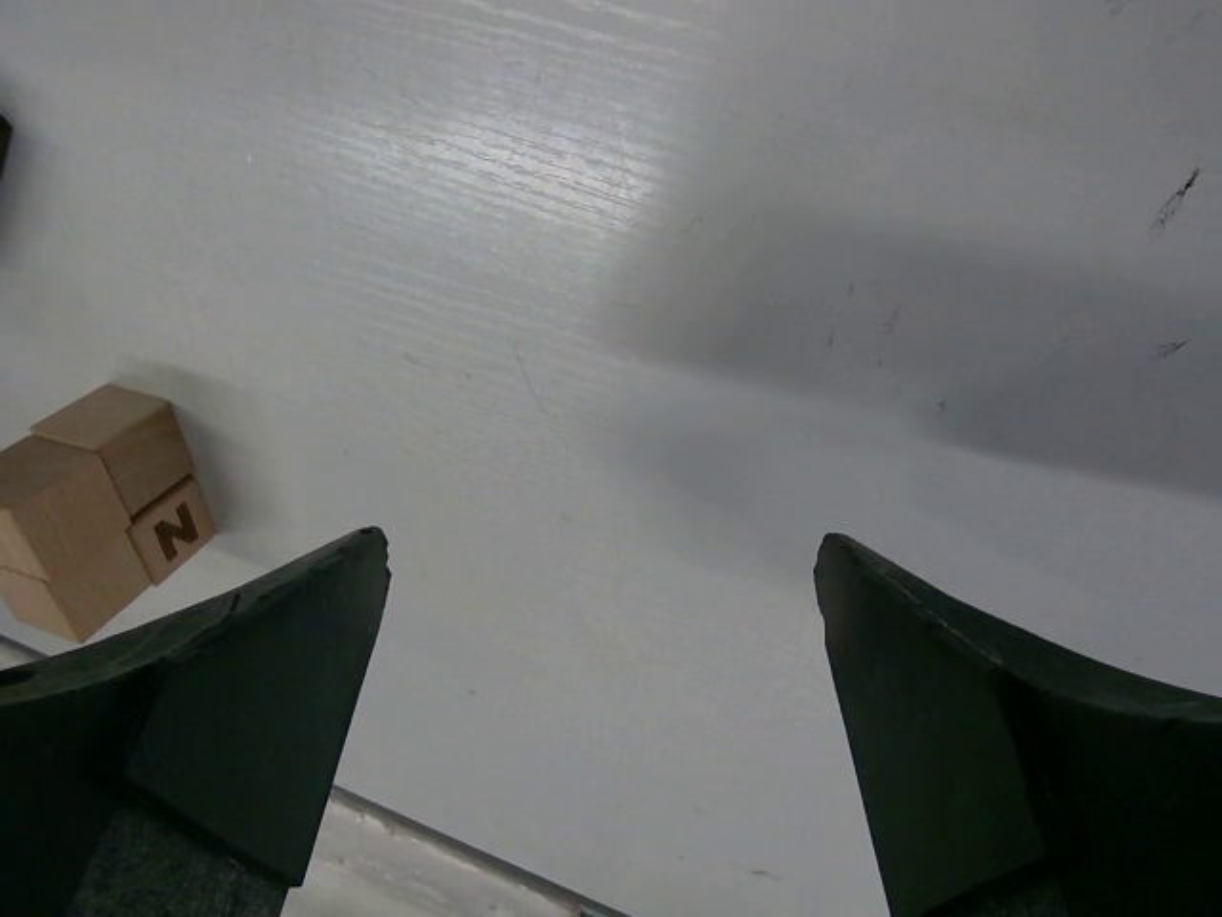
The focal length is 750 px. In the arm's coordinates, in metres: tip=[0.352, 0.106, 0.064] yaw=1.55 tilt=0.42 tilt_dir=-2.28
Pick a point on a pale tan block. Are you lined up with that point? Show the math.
Pale tan block: at (125, 425)
Going straight down, the gripper lands at: (674, 416)
Gap right in the picture ≈ -0.181 m
Gap up in the picture ≈ -0.030 m
Picture right, in the arm's axes = (cos(yaw), sin(yaw)) = (cos(1.55), sin(1.55)) = (0.021, 1.000)
Picture up, in the arm's axes = (-sin(yaw), cos(yaw)) = (-1.000, 0.021)
Move = gap right × picture right + gap up × picture up = -0.181 × (0.021, 1.000) + (-0.030) × (-1.000, 0.021) = (0.026, -0.182) m
Target = tip + move = (0.352, 0.106) + (0.026, -0.182) = (0.378, -0.076) m
Length of the move = √(0.026² + (-0.182)²) = 0.184 m
Lined up (within 0.02 m)? 0.184 ≥ 0.02, so no
